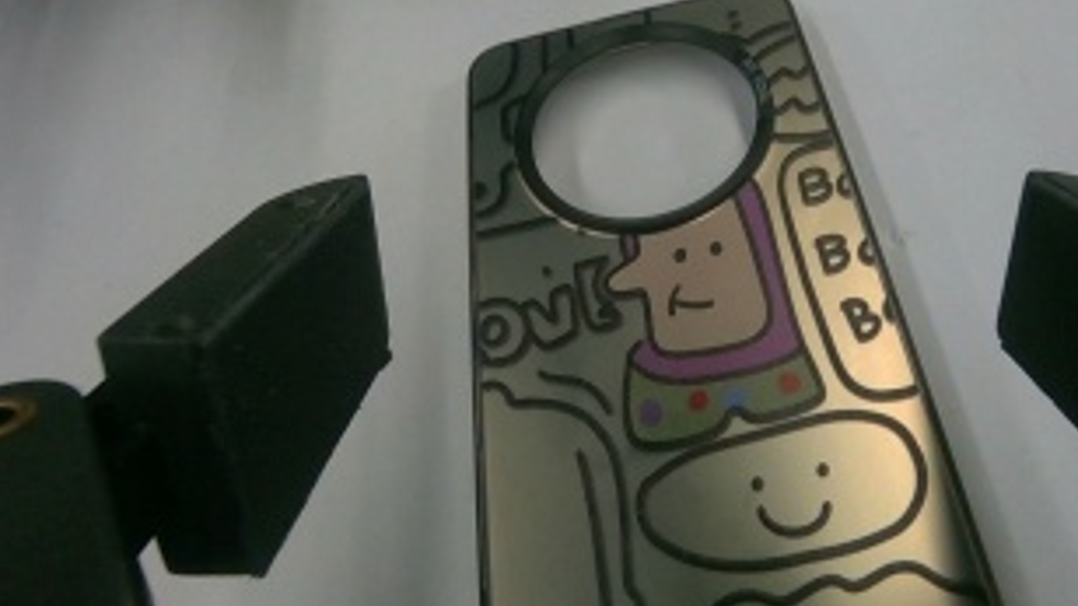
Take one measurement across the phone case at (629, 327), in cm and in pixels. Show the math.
True size ≈ 7.7 cm
Edge pixels: (475, 334), (899, 317)
Apparent size = √((899 − 475)² + (334 − 317)²) = 424 px
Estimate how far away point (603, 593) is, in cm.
11.9
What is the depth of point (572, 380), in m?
0.137
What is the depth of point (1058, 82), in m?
0.163
